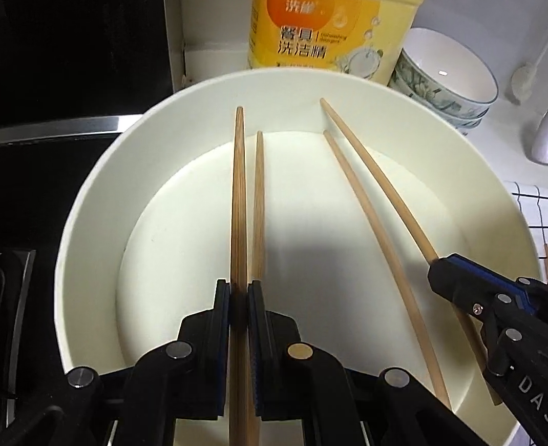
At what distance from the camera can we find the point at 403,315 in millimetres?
191

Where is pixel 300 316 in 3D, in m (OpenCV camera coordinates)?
(0.017, 0.056, 0.182)

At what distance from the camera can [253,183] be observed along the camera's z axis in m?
0.223

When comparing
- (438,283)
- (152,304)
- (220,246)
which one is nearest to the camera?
(438,283)

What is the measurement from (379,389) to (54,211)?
0.261 meters

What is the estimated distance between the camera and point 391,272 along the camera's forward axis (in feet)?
0.673

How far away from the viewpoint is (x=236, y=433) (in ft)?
0.328

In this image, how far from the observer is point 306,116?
0.243 metres

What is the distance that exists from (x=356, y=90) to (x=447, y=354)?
0.673ft

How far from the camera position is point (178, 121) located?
0.191m

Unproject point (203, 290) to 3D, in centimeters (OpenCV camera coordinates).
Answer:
(-4.1, 4.1, 18.0)

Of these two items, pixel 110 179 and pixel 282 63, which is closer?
pixel 110 179

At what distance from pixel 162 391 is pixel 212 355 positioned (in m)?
0.021

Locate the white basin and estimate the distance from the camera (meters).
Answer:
(95, 196), 0.145 meters

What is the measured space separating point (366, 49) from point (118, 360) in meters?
0.282

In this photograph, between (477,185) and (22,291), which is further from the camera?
(477,185)

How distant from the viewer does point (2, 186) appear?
0.715ft

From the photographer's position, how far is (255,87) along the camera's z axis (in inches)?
8.35
